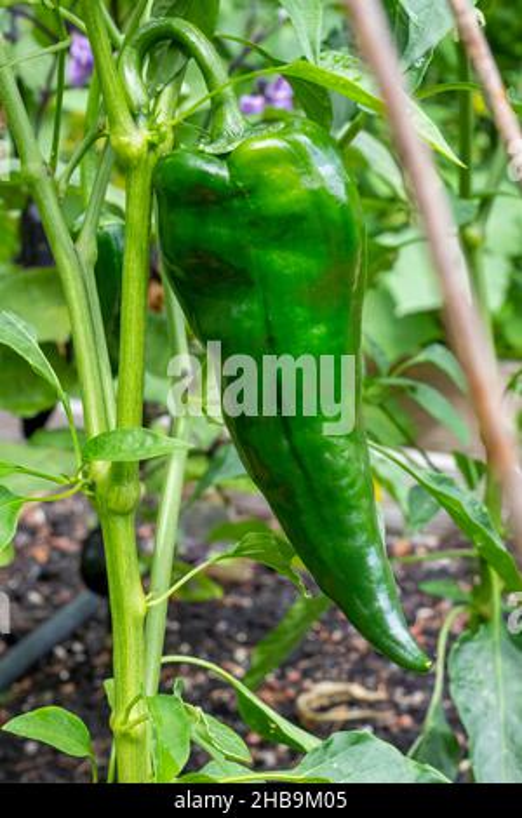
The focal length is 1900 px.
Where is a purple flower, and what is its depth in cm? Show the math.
Position in the image: (80, 60)
Opposite edges: (80, 35), (80, 86)
Apparent span = 86 - 35 = 51 px
Physical span ~ 2.4 cm
Distance from the camera = focal length * physical span / apparent span = 1900 * 2.4 / 51 = 89.4 cm
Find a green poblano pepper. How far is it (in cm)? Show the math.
Position in the image: (281, 301)
Opposite edges: (187, 25), (406, 667)
Apparent span = sqrt((406 - 187)**2 + (667 - 25)**2) = 678 px
Physical span ~ 17.7 cm
Distance from the camera = focal length * physical span / apparent span = 1900 * 17.7 / 678 = 49.6 cm
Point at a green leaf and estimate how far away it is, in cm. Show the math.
Position in the image: (364, 93)
Opposite edges: (298, 60), (460, 160)
Apparent span = sqrt((460 - 298)**2 + (160 - 60)**2) = 190 px
Physical span ~ 4.4 cm
Distance from the camera = focal length * physical span / apparent span = 1900 * 4.4 / 190 = 44.0 cm
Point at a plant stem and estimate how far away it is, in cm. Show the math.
Position in the image: (126, 488)
Opposite edges: (126, 780), (147, 154)
Apparent span = sqrt((147 - 126)**2 + (780 - 154)**2) = 626 px
Physical span ~ 16.7 cm
Distance from the camera = focal length * physical span / apparent span = 1900 * 16.7 / 626 = 50.7 cm
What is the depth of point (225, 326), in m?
0.50
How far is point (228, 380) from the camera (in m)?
0.50
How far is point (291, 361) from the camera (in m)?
0.50
